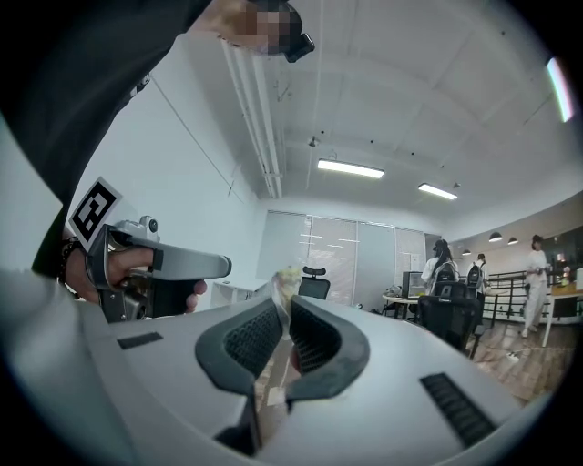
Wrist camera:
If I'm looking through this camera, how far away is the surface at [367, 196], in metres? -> 3.375 metres
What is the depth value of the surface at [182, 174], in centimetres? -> 105.0 centimetres
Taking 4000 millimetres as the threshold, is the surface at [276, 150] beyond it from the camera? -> nope
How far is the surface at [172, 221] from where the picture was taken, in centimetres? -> 102.4 centimetres
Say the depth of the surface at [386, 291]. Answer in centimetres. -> 233.3 centimetres
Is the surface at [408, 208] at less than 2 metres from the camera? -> nope
